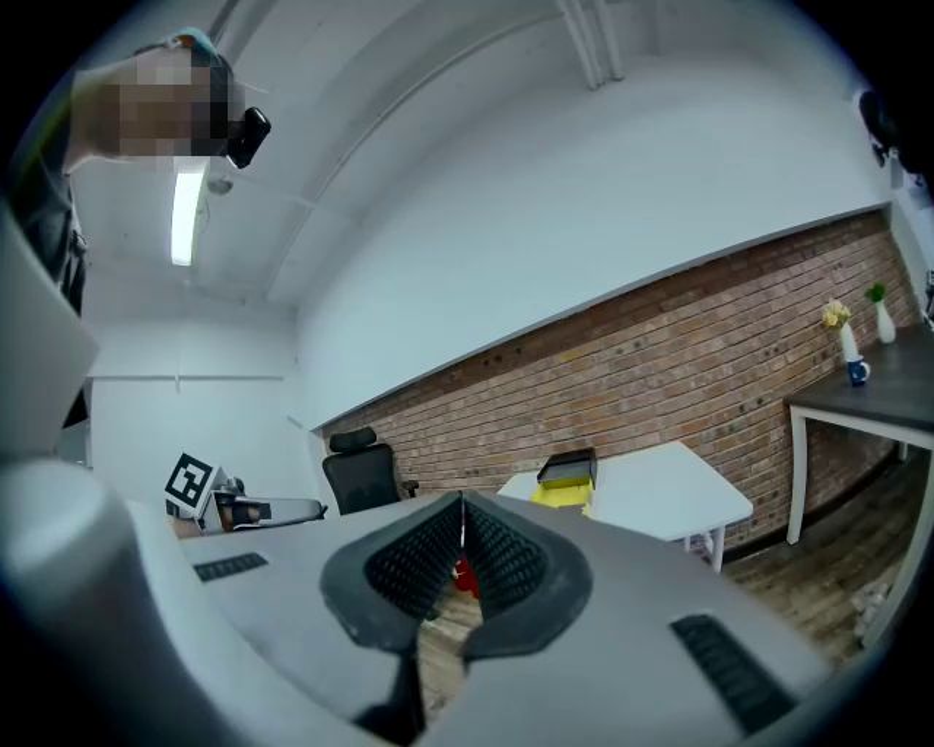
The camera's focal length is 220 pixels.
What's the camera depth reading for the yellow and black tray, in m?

0.702 meters

